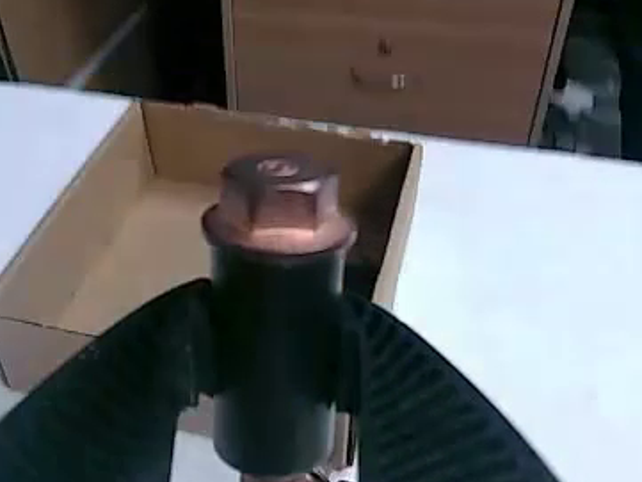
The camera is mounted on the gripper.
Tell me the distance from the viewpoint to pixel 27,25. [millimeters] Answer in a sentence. Along the camera's viewing axis, pixel 27,25 is 1211mm out.
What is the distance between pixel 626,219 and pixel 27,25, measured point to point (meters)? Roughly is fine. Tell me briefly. Straight-line distance, pixel 626,219 to pixel 27,25: 1.04m.
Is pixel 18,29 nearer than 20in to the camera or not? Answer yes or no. no
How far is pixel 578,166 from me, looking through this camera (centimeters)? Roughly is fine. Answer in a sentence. In camera coordinates, pixel 578,166 has a depth of 46cm.
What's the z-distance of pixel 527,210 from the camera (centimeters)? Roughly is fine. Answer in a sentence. Seen from the camera, pixel 527,210 lies at a depth of 43cm.
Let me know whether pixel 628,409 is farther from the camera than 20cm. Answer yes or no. yes
